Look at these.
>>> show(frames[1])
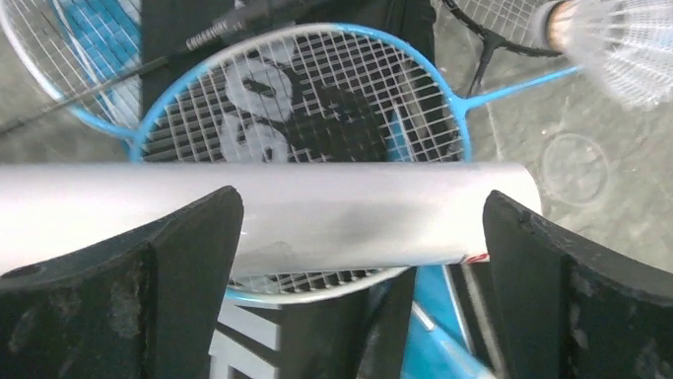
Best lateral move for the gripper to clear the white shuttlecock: left.
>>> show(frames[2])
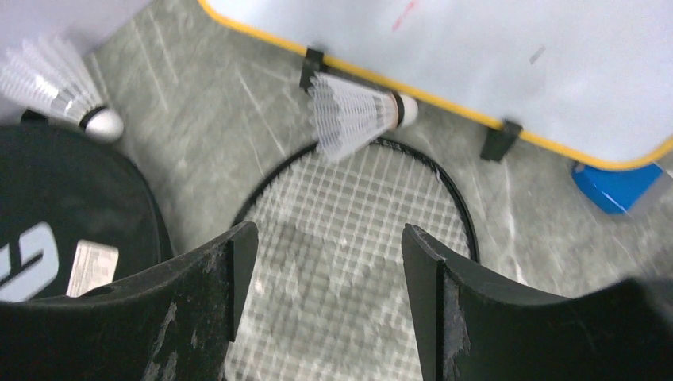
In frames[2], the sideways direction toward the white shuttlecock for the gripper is left.
